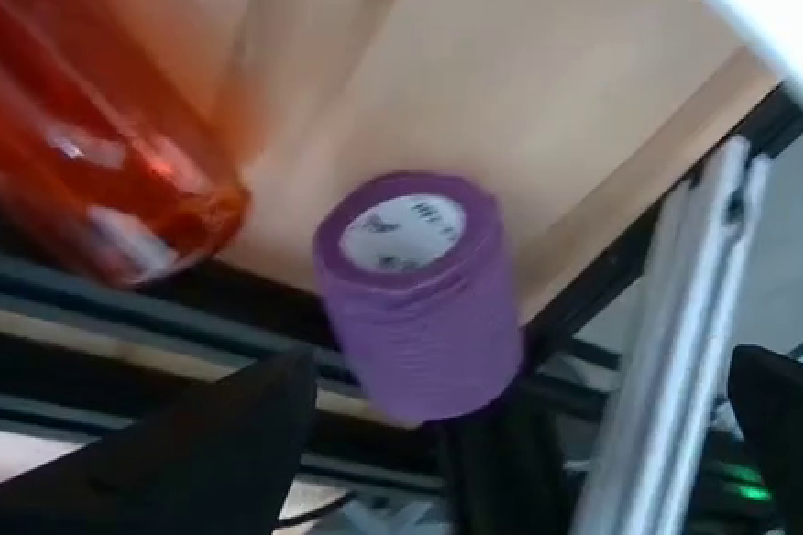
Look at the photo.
To reach the red bottle at (x=55, y=131), the hand has to go left.
Seen from the gripper's frame, the fingertips reach the purple roll at (x=418, y=295) by moving 0.9 in to the left, 0.2 in up and 0.8 in forward.
The distance between the camera and the red bottle at (x=55, y=131) comes out to 4.4 in.
